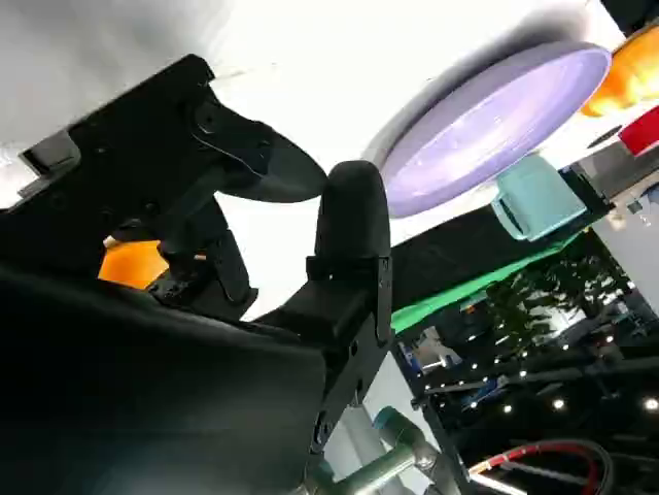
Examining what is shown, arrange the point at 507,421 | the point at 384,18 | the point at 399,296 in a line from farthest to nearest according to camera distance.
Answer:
the point at 507,421, the point at 399,296, the point at 384,18

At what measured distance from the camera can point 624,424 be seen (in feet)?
13.354

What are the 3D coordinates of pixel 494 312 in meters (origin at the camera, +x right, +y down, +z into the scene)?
(1.601, 0.603, 3.915)

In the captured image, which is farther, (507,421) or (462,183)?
(507,421)

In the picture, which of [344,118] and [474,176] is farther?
[474,176]

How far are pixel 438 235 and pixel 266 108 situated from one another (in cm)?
83.7

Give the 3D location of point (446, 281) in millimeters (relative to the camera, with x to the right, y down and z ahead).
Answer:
(275, 71, 957)

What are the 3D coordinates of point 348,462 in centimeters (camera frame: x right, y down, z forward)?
(6.6, 76.1, 144.3)

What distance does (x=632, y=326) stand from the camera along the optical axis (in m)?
4.055

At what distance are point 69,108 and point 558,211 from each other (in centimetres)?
50.0

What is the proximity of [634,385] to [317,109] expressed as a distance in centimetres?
510.8

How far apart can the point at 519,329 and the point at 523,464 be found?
6.548 feet

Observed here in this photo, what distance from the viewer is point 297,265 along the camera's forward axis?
1.404ft

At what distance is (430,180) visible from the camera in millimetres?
374

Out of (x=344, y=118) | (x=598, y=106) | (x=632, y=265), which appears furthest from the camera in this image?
(x=632, y=265)

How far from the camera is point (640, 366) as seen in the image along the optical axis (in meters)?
3.997

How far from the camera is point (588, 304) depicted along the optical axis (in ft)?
12.953

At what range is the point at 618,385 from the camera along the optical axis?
13.577ft

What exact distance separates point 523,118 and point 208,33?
0.285m

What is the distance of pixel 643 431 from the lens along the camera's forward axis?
3.959 m

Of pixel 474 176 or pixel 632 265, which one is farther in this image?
pixel 632 265

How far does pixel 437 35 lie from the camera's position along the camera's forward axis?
202 mm

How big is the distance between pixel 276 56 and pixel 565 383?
5.393m
